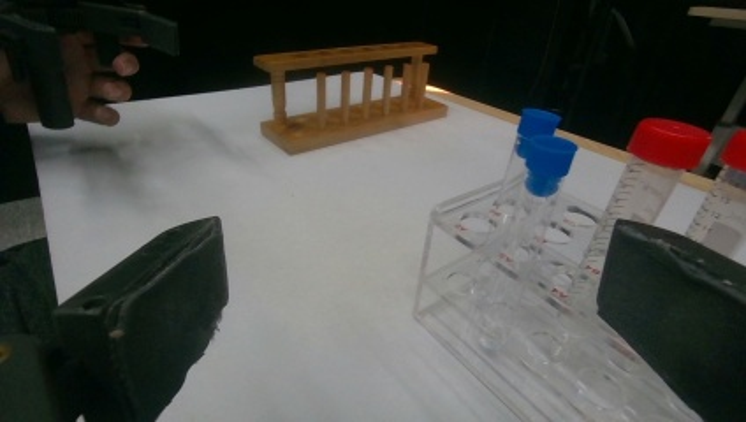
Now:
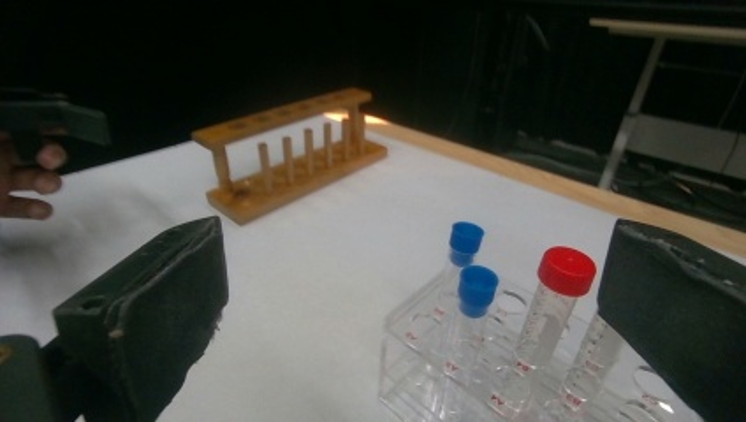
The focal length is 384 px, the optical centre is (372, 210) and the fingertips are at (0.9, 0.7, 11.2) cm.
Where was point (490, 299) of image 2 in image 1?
[565, 168]
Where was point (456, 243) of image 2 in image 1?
[525, 127]
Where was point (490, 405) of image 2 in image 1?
[549, 296]
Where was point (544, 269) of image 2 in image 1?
[640, 136]
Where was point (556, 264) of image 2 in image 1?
[659, 128]
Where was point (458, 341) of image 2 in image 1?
[516, 231]
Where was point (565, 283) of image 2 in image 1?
[669, 151]
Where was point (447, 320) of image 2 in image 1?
[504, 221]
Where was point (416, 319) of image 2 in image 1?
[467, 218]
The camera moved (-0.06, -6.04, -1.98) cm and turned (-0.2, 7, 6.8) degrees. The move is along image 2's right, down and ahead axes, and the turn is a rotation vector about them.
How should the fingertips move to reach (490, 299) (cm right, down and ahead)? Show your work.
Match in image 1: (565, 168)
Lens distortion: small
With the camera's turn undone = (565, 168) rotated by (0.2, -7, -6.8) degrees = (504, 150)
Shift in y = 150 - 299 = -149 px
Pixels from centre = 150 - 210 = -60 px
Depth = (focal length * move down - pixels from centre * move ahead) / shift = (384 * (-6.04) - (-60) * (-1.98)) / (-149) = (-2319.36 - 118.8) / (-149) = -2438.16 / (-149) = 16.4 cm
Right of the camera = (x - centre x) * depth / focal length = (490 - 372) * 16.4 / 384 = 5.0 cm
Down from the camera = (y - centre y) * depth / focal length = (299 - 210) * 16.4 / 384 = 3.8 cm
Offset = (right, down, depth) - fingertips = (5.0, 3.8, 16.4) - (0.9, 0.7, 11.2) = (4.1, 3.1, 5.2) cm
Is that point where the fingertips would close? no
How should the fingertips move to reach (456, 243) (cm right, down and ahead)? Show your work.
Match in image 1: (525, 127)
Lens distortion: small
With the camera's turn undone = (525, 127) rotated by (0.2, -7, -6.8) degrees = (463, 115)
Shift in y = 115 - 243 = -128 px
Pixels from centre = 115 - 210 = -95 px
Depth = (focal length * move down - pixels from centre * move ahead) / shift = (384 * (-6.04) - (-95) * (-1.98)) / (-128) = (-2319.36 - 188.1) / (-128) = -2507.46 / (-128) = 19.6 cm
Right of the camera = (x - centre x) * depth / focal length = (456 - 372) * 19.6 / 384 = 4.3 cm
Down from the camera = (y - centre y) * depth / focal length = (243 - 210) * 19.6 / 384 = 1.7 cm
Offset = (right, down, depth) - fingertips = (4.3, 1.7, 19.6) - (0.9, 0.7, 11.2) = (3.4, 1.0, 8.4) cm
Is that point where the fingertips would close? no
